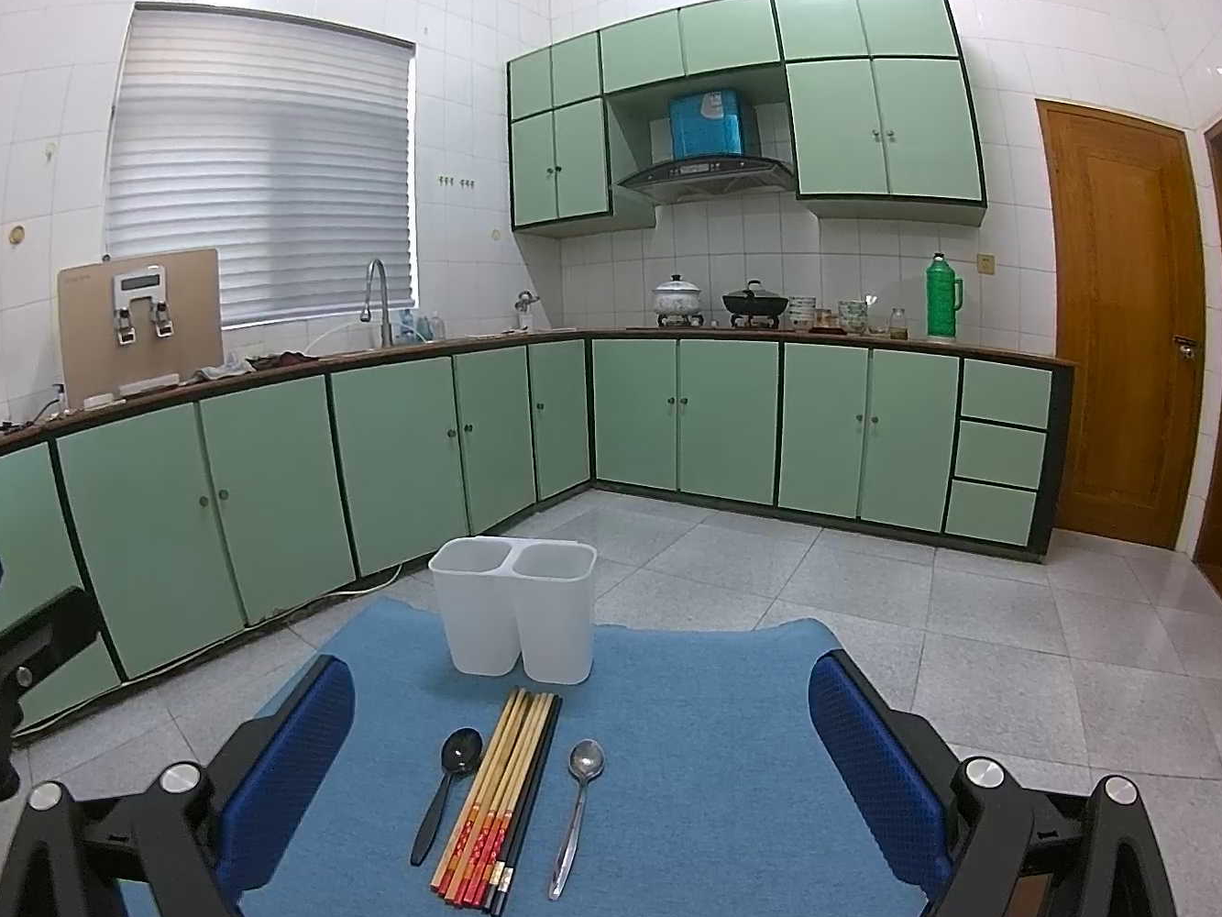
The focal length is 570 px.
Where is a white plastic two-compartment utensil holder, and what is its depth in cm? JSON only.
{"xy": [513, 597], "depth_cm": 49.2}
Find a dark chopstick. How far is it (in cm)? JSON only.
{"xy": [492, 903], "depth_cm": 28.3}
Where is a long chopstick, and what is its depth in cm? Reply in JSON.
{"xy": [467, 816], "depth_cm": 35.5}
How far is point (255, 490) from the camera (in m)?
1.425
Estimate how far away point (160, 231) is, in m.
1.415
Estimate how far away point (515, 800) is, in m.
0.373
